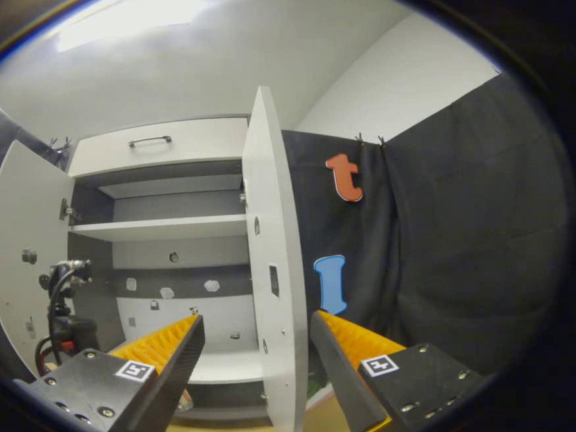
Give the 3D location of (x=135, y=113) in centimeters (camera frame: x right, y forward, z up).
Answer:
(-130.0, 132.1, 108.7)

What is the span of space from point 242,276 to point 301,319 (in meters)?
0.53

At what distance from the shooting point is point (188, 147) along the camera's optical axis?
1.444 ft

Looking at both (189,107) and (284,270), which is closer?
(284,270)

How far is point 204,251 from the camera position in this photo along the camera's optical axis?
653 millimetres

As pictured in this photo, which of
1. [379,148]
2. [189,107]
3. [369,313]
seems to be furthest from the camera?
[189,107]

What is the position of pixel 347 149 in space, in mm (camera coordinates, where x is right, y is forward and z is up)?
(329, 1055, 402)

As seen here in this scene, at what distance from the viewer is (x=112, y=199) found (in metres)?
0.54

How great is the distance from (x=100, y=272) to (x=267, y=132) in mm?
641

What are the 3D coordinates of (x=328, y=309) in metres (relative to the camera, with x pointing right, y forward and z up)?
(0.191, 0.826, -0.454)

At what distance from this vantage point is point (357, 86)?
1326 millimetres

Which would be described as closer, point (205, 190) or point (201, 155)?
point (201, 155)

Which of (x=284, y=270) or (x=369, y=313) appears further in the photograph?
(x=369, y=313)

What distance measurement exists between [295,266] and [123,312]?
0.72 meters

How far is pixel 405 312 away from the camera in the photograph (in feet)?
2.74

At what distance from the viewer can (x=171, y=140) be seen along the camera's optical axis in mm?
432

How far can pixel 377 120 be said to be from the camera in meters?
1.19

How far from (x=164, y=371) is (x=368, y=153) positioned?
123.4cm

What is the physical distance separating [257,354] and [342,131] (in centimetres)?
166.6

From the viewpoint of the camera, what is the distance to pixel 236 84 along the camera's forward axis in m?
1.40

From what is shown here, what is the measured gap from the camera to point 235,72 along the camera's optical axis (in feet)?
4.15

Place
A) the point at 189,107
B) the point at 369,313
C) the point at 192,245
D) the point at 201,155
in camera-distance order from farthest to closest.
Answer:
the point at 189,107, the point at 369,313, the point at 192,245, the point at 201,155

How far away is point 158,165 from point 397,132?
4.033ft
